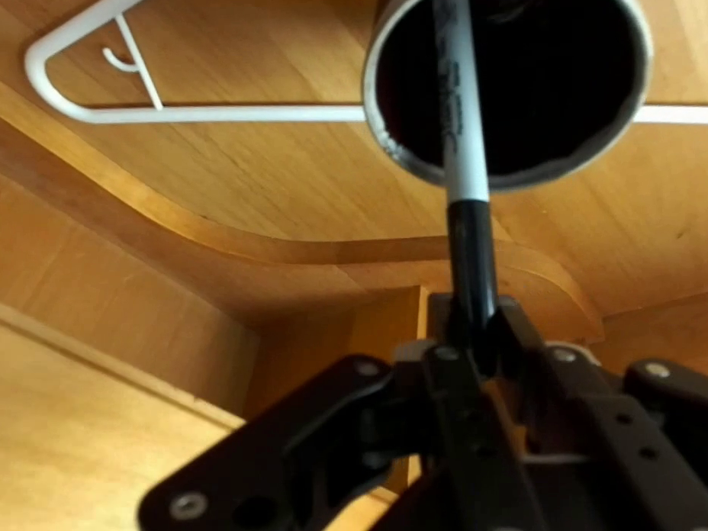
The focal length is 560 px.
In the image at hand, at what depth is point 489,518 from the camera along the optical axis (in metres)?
0.07

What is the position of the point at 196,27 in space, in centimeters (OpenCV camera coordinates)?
(-6.6, -9.9, 23.7)

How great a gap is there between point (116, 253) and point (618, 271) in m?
0.30

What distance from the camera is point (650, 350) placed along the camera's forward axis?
0.34 meters

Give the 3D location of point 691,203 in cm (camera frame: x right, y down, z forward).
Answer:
(17.3, -3.2, 28.3)

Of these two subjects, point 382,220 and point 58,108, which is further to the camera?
point 382,220

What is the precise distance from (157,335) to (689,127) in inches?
12.12

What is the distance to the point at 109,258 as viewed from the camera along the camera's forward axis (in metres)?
0.33

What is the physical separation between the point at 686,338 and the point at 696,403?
0.860 feet

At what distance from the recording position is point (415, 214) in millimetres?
315

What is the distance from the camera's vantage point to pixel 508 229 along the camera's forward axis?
315 millimetres

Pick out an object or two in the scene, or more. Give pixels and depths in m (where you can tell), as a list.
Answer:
- white hanger (242, 114)
- marker (461, 123): 0.161 m

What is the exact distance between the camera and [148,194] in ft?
1.04

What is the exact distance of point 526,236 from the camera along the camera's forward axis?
0.32 metres

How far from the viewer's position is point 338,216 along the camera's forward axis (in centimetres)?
32.3

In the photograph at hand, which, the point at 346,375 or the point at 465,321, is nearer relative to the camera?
the point at 346,375

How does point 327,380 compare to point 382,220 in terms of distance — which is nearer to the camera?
point 327,380

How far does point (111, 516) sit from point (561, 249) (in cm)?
26.9
